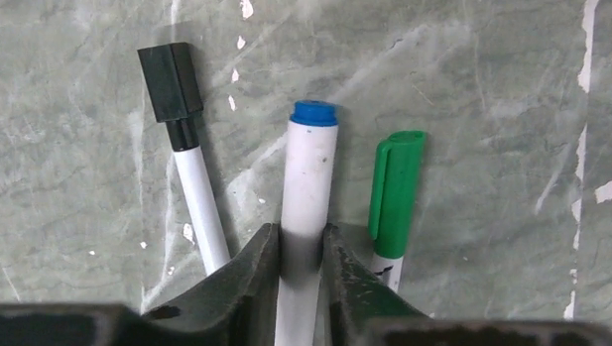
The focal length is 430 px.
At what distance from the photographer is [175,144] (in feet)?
0.464

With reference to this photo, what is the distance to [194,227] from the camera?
15.2 cm

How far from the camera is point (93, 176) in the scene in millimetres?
161

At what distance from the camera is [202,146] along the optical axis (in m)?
0.151

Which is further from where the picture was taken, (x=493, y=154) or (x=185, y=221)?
(x=185, y=221)

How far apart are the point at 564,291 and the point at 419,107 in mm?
83

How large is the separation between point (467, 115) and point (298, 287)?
0.260 ft

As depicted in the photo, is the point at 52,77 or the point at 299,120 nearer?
the point at 299,120

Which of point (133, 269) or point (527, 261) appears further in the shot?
point (133, 269)

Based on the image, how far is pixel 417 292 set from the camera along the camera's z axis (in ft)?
0.502

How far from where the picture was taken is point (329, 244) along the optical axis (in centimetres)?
12.0

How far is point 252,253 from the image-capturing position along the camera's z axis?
110 mm

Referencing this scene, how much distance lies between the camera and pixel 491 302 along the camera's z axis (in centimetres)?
14.9

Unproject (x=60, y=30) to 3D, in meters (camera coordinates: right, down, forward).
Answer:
(-0.083, -0.048, 0.147)

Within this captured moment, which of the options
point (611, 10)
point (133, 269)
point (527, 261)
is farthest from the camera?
point (133, 269)

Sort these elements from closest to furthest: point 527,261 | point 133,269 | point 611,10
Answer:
point 611,10, point 527,261, point 133,269

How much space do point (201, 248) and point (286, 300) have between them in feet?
0.116

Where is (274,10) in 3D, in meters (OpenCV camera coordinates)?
(-0.010, -0.050, 0.134)

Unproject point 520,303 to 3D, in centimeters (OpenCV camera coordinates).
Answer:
(7.6, 4.7, 14.8)

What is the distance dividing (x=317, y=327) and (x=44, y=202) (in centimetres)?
11.7

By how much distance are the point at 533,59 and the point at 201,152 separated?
4.25 inches

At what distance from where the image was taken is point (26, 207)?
0.170 metres

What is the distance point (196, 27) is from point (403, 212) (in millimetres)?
89
